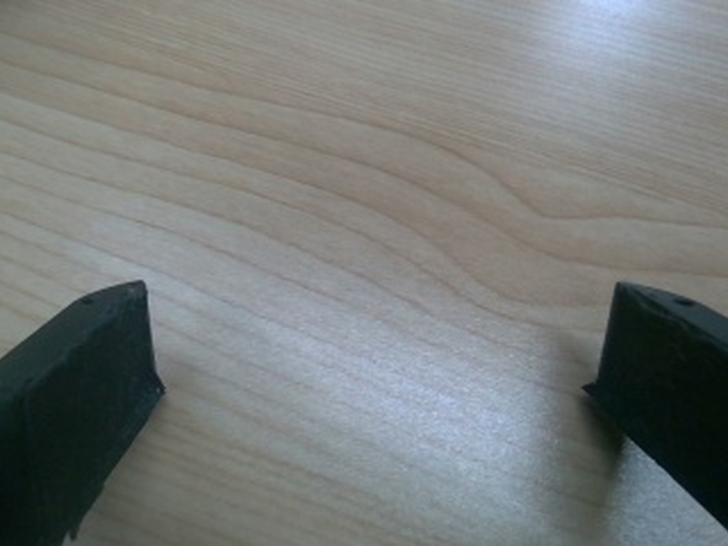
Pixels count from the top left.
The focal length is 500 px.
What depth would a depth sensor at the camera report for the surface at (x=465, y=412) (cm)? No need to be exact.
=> 10
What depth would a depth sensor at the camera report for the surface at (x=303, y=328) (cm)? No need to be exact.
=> 11
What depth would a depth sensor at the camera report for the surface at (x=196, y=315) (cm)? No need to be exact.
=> 11
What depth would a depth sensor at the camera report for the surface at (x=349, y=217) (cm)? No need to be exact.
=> 12
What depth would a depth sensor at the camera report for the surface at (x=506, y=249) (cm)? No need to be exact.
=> 12
